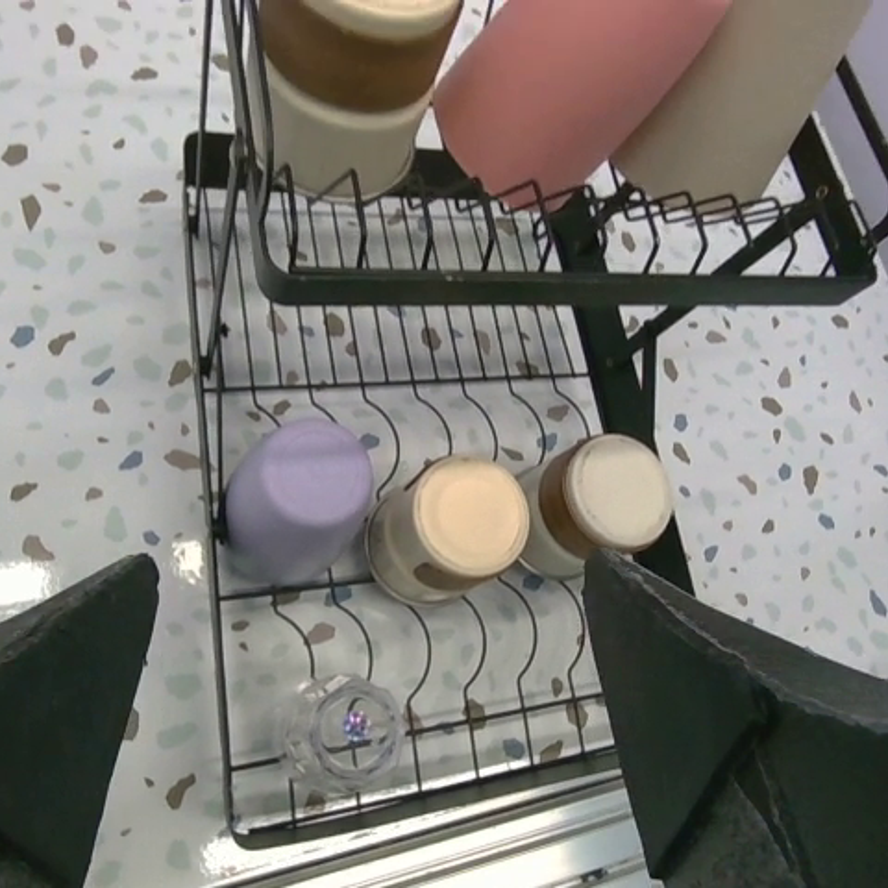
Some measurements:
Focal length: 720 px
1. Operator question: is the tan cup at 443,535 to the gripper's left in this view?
No
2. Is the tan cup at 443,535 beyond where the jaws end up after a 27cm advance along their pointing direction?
No
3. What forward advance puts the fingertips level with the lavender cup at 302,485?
About 12.4cm, forward only.
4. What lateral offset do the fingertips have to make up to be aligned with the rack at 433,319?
2.7cm right or so.
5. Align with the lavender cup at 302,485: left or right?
Looks like left.
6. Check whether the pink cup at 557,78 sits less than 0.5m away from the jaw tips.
Yes
